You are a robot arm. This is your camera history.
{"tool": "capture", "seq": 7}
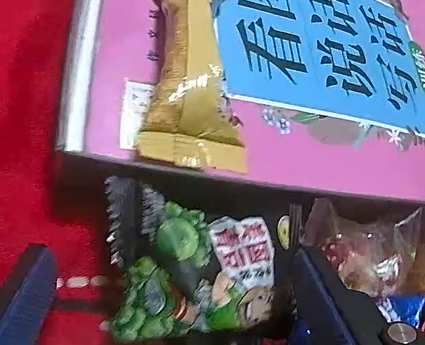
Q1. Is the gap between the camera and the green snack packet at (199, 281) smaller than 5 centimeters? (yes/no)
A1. No

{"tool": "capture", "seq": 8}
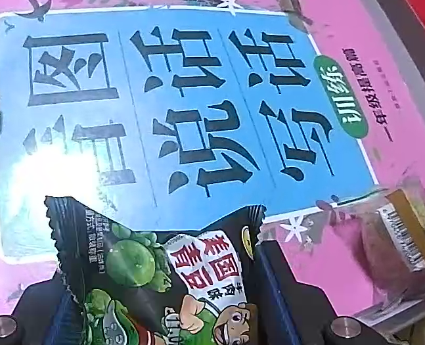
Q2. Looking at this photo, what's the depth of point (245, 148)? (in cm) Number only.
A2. 17.0

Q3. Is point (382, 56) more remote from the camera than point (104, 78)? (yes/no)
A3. Yes

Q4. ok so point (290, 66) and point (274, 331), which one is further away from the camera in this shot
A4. point (290, 66)

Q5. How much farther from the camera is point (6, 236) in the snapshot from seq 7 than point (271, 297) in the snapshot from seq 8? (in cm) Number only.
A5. 2.8

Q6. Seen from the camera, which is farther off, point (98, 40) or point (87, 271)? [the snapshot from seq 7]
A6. point (98, 40)

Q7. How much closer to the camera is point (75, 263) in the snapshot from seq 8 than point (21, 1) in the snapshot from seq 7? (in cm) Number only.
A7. 6.0

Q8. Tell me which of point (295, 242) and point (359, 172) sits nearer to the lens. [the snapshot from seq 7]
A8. point (295, 242)

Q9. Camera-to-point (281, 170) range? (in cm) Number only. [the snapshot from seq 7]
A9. 18.1

